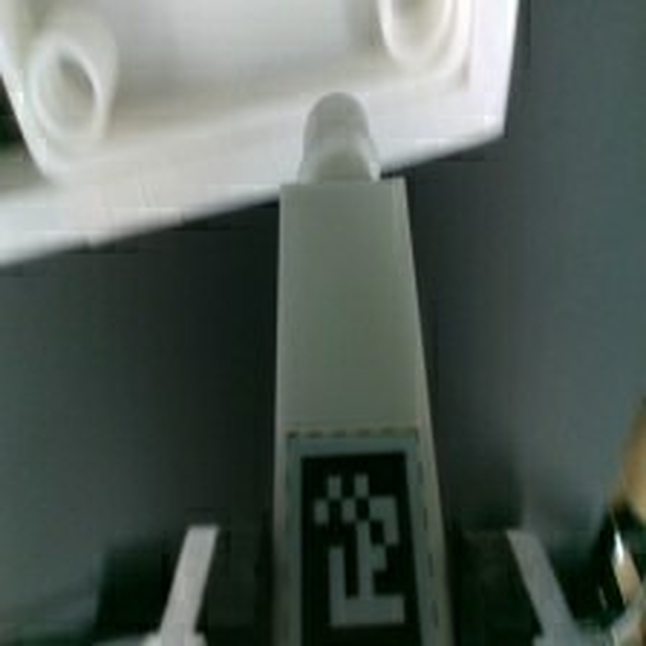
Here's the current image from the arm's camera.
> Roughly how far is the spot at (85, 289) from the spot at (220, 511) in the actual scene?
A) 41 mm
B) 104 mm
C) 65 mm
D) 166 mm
D
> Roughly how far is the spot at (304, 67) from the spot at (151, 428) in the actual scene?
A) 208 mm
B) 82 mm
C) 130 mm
A
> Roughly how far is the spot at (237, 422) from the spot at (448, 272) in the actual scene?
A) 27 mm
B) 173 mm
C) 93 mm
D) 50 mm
B
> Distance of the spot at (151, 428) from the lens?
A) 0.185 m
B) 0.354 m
B
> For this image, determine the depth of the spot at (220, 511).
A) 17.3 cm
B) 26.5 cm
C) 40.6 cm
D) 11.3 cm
C
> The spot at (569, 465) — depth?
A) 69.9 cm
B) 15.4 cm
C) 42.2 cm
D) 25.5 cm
C
